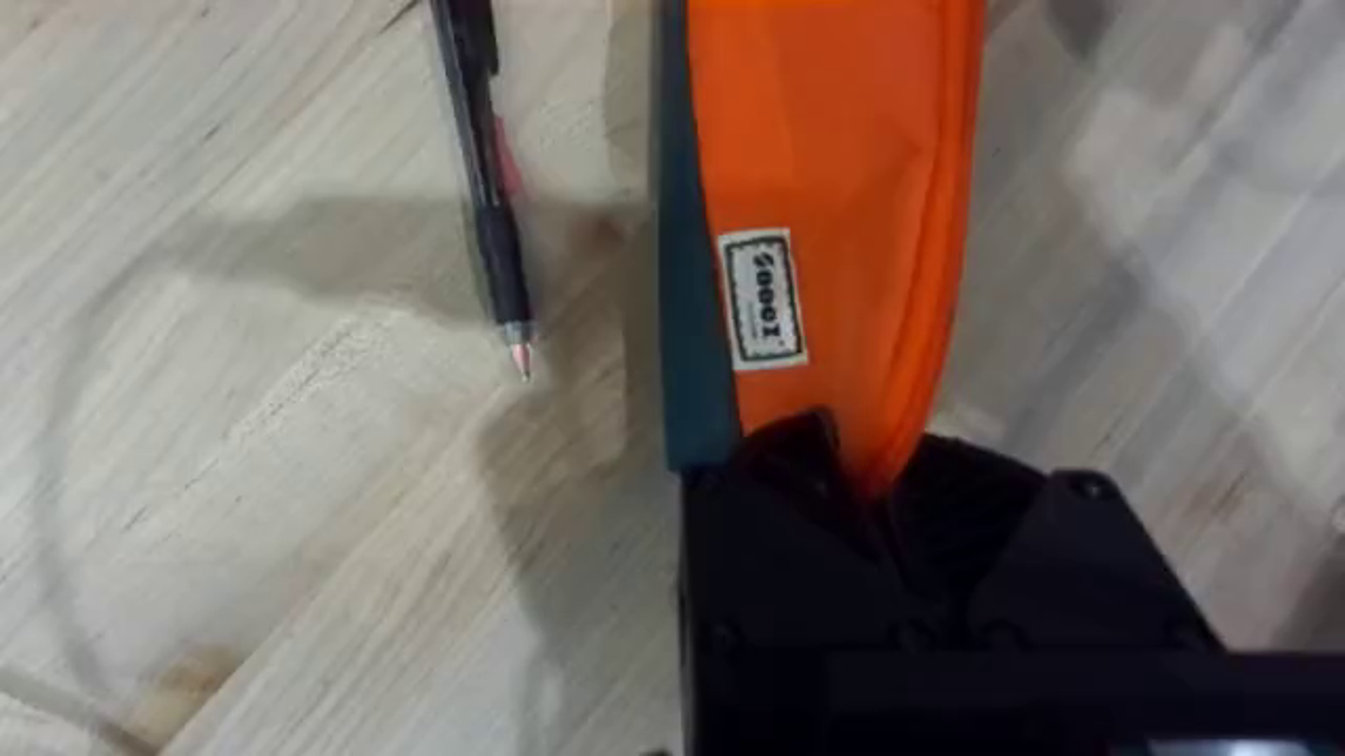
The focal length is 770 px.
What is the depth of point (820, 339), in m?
0.181
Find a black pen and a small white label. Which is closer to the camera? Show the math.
Black pen: pixel (478, 70), depth: about 22.1 cm
Small white label: pixel (753, 255), depth: about 19.1 cm
Comparison: 19.1 < 22.1
Closer: small white label
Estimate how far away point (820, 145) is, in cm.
17.9
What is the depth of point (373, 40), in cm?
21.8
